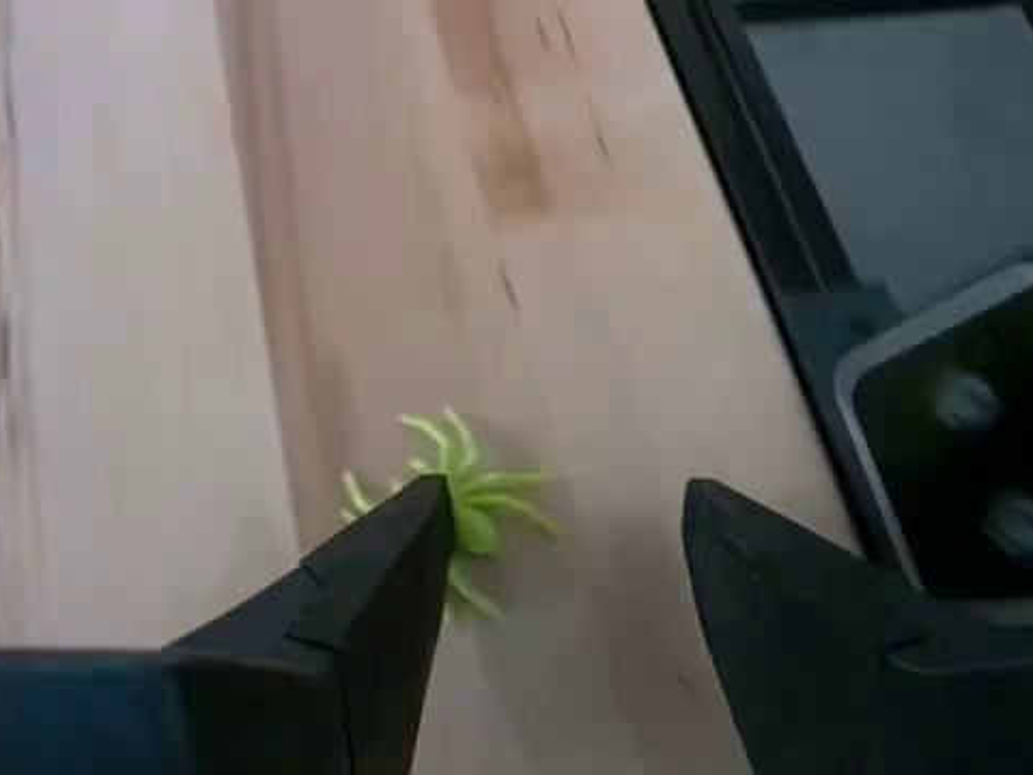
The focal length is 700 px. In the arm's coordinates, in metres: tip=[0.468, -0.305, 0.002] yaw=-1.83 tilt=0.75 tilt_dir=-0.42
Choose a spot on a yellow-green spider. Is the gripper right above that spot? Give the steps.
Yellow-green spider: pixel (474, 506)
Going straight down, the gripper lands at: (566, 522)
Error right in the picture ≈ -0.016 m
Error up in the picture ≈ 0.002 m
Picture right, in the arm's axes = (cos(yaw), sin(yaw)) = (cos(-1.83), sin(-1.83)) = (-0.256, -0.967)
Picture up, in the arm's axes = (-sin(yaw), cos(yaw)) = (0.967, -0.256)
Move = error right × picture right + error up × picture up = -0.016 × (-0.256, -0.967) + 0.002 × (0.967, -0.256) = (0.006, 0.015) m
Target = tip + move = (0.468, -0.305) + (0.006, 0.015) = (0.474, -0.290) m
Distance to move = √(0.006² + 0.015²) = 0.016 m
Lined up (within 0.02 m)? 0.016 < 0.02, so yes
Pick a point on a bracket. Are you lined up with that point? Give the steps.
Bracket: pixel (991, 461)
Going straight down, the gripper lands at: (566, 522)
Error right in the picture ≈ 0.056 m
Error up in the picture ≈ 0.004 m
Picture right, in the arm's axes = (cos(yaw), sin(yaw)) = (cos(-1.83), sin(-1.83)) = (-0.256, -0.967)
Picture up, in the arm's axes = (-sin(yaw), cos(yaw)) = (0.967, -0.256)
Move = error right × picture right + error up × picture up = 0.056 × (-0.256, -0.967) + 0.004 × (0.967, -0.256) = (-0.010, -0.055) m
Target = tip + move = (0.468, -0.305) + (-0.010, -0.055) = (0.458, -0.360) m
Distance to move = √((-0.010)² + (-0.055)²) = 0.056 m
Lined up (within 0.02 m)? 0.056 ≥ 0.02, so no
